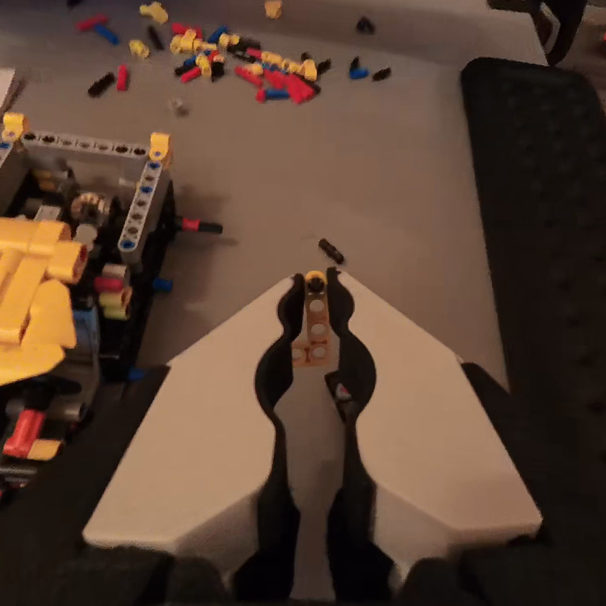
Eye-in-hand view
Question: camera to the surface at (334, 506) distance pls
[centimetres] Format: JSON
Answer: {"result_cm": 17.8}

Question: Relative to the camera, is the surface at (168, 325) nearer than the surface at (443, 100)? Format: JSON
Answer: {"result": true}

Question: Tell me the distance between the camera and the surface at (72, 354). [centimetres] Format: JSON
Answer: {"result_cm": 18.2}

